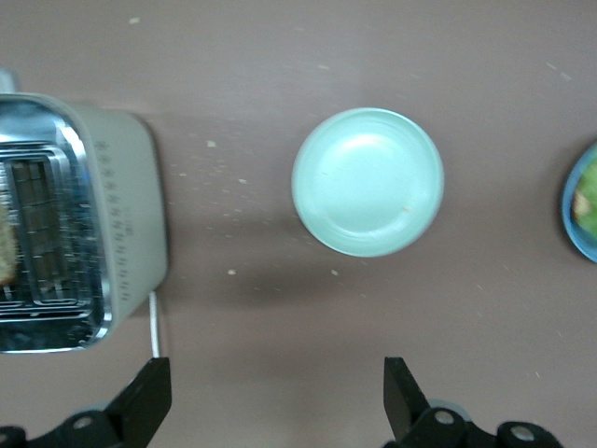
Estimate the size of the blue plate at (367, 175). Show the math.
True span: about 20.2 cm
Edge pixels: (292, 182), (442, 182)
Span in the image = 442 - 292 = 150 px
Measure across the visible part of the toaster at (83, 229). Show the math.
True span: about 24.2 cm
Edge pixels: (83, 105), (83, 348)
Span in the image = 348 - 105 = 243 px
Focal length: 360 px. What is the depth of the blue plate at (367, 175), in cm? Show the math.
Distance = focal length * true span / span in the image = 360 * 20.2 / 150 = 48.5 cm
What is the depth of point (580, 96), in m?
0.49
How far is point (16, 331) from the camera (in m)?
0.35
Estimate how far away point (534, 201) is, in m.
0.52
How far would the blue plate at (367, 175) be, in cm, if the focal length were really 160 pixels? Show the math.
Distance = focal length * true span / span in the image = 160 * 20.2 / 150 = 21.5 cm
